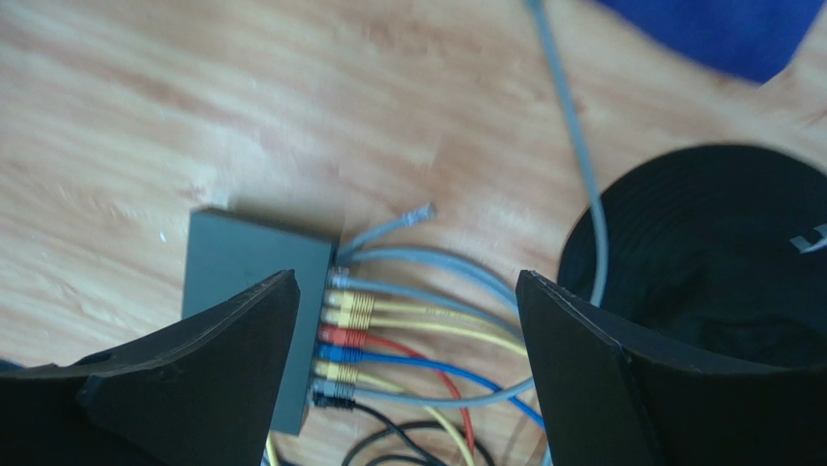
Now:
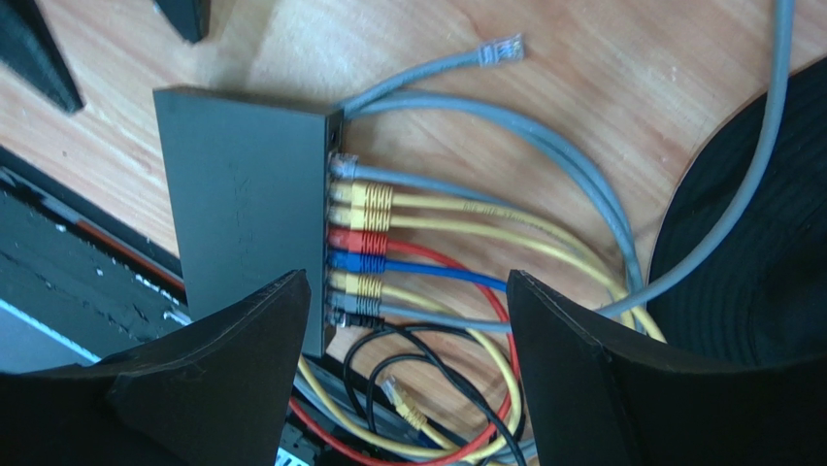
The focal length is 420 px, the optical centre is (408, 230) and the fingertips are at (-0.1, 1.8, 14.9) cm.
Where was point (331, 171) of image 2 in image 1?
[328, 280]
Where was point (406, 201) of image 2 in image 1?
[383, 306]
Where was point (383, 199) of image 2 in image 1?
[366, 304]
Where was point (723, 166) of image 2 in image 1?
[577, 264]
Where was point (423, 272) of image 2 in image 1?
[391, 361]
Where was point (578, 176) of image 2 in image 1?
[489, 288]
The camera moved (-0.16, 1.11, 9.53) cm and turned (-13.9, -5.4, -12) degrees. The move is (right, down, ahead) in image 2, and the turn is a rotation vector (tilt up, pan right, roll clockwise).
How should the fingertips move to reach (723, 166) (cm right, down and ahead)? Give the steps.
In image 1: (577, 264)
Lens distortion: small
With the camera's turn undone = (577, 264) rotated by (13.9, 5.4, 12) degrees = (624, 202)
Parallax in x = 624 − 723 = -99 px
Pixels from centre = 624 − 408 = 216 px
Depth = (focal length × move right − pixels from centre × move ahead) ÷ parallax = (420 × (-0.16) − 216 × 9.53) ÷ (-99) = (-67.2 − 2058.48) ÷ (-99) = -2125.68 ÷ (-99) = 21.5 cm
Right of the camera ≈ 16.3 cm
Down from the camera ≈ -3.3 cm
Offset = (right, down, depth) − fingertips = (16.3, -3.3, 21.5) − (-0.1, 1.8, 14.9) = (16.4, -5.1, 6.6) cm
Would the fingertips close on that exact spot? no
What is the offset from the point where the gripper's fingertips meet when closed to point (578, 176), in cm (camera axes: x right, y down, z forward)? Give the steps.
In image 1: (489, 288)
Lens distortion: small
With the camera's turn undone = (489, 288) rotated by (13.9, 5.4, 12) degrees = (526, 206)
Parallax in x = 526 − 578 = -52 px
Pixels from centre = 526 − 408 = 118 px
Depth = (focal length × move right − pixels from centre × move ahead) ÷ parallax = (420 × (-0.16) − 118 × 9.53) ÷ (-52) = (-67.2 − 1124.54) ÷ (-52) = -1191.74 ÷ (-52) = 22.9 cm
Right of the camera = (x − centre x) × depth ÷ focal length = (578 − 408) × 22.9 ÷ 420 = 9.3 cm
Down from the camera = (y − centre y) × depth ÷ focal length = (176 − 230) × 22.9 ÷ 420 = -2.9 cm
Offset = (right, down, depth) − fingertips = (9.3, -2.9, 22.9) − (-0.1, 1.8, 14.9) = (9.4, -4.7, 8.0) cm
Would the fingertips close on that exact spot? no
